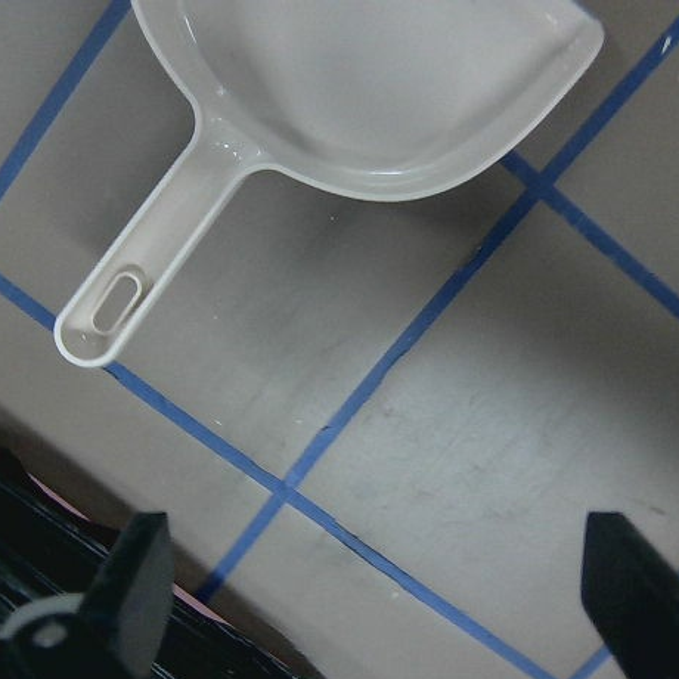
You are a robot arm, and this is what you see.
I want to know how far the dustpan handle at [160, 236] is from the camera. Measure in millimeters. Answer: 319 mm.
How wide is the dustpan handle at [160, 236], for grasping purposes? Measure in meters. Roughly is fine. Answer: 0.03 m.
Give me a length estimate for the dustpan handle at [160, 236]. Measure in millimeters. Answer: 129 mm.
